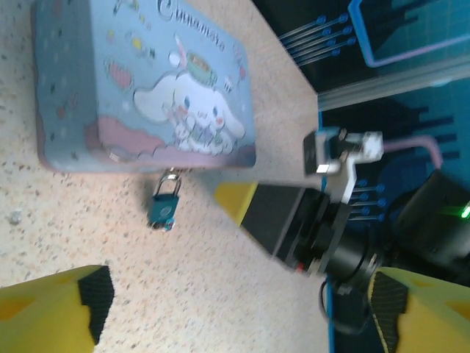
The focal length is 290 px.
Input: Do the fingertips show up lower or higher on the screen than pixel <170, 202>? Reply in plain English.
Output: The fingertips are lower in the image.
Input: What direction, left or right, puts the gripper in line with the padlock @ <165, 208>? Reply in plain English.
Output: Relative to the gripper, the padlock @ <165, 208> is on the left.
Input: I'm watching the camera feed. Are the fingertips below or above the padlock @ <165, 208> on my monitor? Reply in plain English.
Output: In the image, the fingertips are below the padlock @ <165, 208>.
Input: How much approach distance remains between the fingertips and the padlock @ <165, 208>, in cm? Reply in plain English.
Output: Depth-wise, along the approach, the padlock @ <165, 208> lies in front of the fingers by 13.8 centimetres.
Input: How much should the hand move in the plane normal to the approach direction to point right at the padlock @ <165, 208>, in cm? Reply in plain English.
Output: To line the gripper up with the padlock @ <165, 208> in its own frame, it should move 6.4 centimetres left and 6.4 centimetres down.
